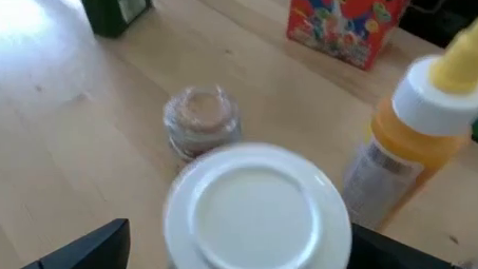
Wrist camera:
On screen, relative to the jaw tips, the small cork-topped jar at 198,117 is higher.
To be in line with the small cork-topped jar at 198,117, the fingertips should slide 0.011 meters to the left.
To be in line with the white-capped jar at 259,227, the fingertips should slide 0.004 meters to the right.
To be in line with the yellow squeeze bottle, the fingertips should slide 0.072 meters to the right.
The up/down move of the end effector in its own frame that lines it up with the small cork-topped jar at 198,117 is 0.025 meters up.
